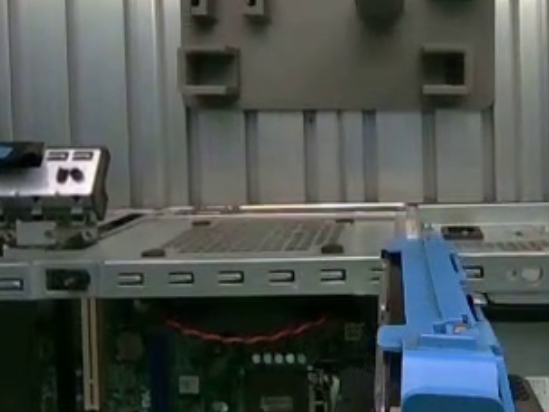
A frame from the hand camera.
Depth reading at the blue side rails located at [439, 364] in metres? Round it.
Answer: Its depth is about 0.13m.
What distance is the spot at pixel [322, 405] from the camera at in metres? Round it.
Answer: Somewhere near 0.48m.
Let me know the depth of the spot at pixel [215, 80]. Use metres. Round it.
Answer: The camera is 0.46m from the spot at pixel [215, 80].
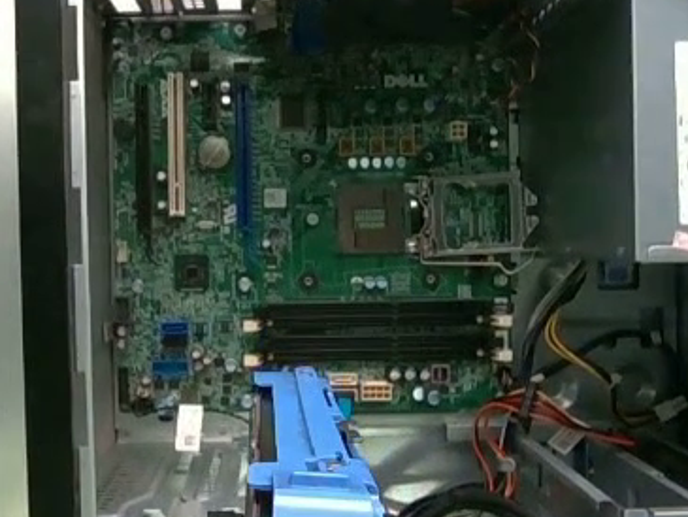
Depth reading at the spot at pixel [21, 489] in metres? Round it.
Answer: Its depth is about 0.46m.
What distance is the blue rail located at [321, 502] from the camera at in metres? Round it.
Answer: Somewhere near 0.13m.
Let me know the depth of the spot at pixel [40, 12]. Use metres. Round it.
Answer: The camera is 0.29m from the spot at pixel [40, 12].
